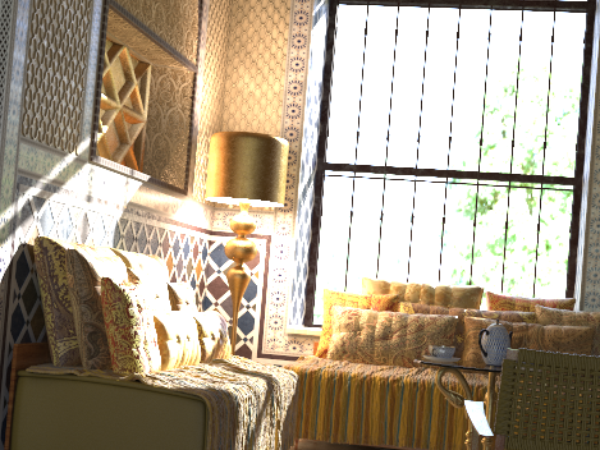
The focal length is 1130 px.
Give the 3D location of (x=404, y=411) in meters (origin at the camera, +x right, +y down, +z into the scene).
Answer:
(0.90, 1.60, 9.66)

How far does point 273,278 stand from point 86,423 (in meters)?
4.75

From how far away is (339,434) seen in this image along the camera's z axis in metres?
9.76

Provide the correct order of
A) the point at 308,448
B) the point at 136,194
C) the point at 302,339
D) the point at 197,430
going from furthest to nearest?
the point at 302,339 > the point at 308,448 > the point at 136,194 > the point at 197,430

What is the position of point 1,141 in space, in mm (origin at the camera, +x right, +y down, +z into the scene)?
(-1724, -483, 6569)

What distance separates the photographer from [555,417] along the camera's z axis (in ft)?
14.8

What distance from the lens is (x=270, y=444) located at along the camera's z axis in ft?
26.7

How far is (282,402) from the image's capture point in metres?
8.66

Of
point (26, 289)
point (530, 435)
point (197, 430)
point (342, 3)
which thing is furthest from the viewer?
point (342, 3)

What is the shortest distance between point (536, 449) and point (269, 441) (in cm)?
385

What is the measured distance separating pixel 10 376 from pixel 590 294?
5930 millimetres

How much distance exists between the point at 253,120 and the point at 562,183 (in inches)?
129

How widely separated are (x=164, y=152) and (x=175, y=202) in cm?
46

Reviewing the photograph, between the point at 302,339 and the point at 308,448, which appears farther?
the point at 302,339

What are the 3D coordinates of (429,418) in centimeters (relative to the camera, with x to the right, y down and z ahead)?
(110, 166, 962)

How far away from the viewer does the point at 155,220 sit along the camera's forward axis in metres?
9.62

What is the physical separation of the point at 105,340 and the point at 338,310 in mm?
3838

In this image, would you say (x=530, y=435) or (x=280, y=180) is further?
(x=280, y=180)

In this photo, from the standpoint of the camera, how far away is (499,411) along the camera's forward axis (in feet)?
15.0

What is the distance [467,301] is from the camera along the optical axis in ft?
35.2

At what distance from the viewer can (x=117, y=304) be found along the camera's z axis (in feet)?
22.7

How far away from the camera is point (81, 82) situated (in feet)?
25.6

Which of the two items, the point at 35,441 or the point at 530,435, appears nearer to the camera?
the point at 530,435
